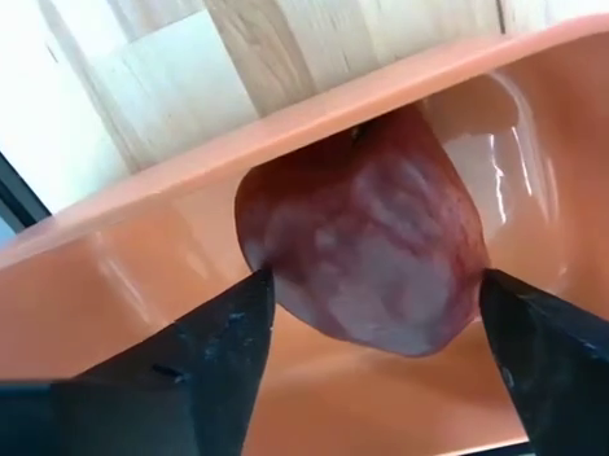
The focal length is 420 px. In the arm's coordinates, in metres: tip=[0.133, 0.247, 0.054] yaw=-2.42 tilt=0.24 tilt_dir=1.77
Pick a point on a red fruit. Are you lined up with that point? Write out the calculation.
Red fruit: pixel (364, 242)
Spot straight below the gripper: (388, 293)
Gap right in the image ~ -0.007 m
Gap up in the image ~ 0.015 m
Image right, in the arm's axes = (cos(yaw), sin(yaw)) = (cos(-2.42), sin(-2.42)) = (-0.751, -0.661)
Image up, in the arm's axes = (-sin(yaw), cos(yaw)) = (0.661, -0.751)
Move = gap right * image right + gap up * image up = -0.007 * (-0.751, -0.661) + 0.015 * (0.661, -0.751) = (0.015, -0.007) m
New position = tip + move = (0.133, 0.247) + (0.015, -0.007) = (0.148, 0.240) m
Distance to move = sqrt(0.015**2 + (-0.007)**2) = 0.017 m
Lined up (within 0.02 m)? 0.017 < 0.02, so yes
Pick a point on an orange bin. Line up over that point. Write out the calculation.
Orange bin: pixel (557, 158)
Spot straight below the gripper: (388, 293)
Gap right in the image ~ 0.054 m
Gap up in the image ~ 0.015 m
Image right, in the arm's axes = (cos(yaw), sin(yaw)) = (cos(-2.42), sin(-2.42)) = (-0.751, -0.661)
Image up, in the arm's axes = (-sin(yaw), cos(yaw)) = (0.661, -0.751)
Move = gap right * image right + gap up * image up = 0.054 * (-0.751, -0.661) + 0.015 * (0.661, -0.751) = (-0.031, -0.047) m
New position = tip + move = (0.133, 0.247) + (-0.031, -0.047) = (0.102, 0.200) m
Distance to move = sqrt((-0.031)**2 + (-0.047)**2) = 0.056 m
Lined up before moving (within 0.02 m)? 0.056 >= 0.02, so no
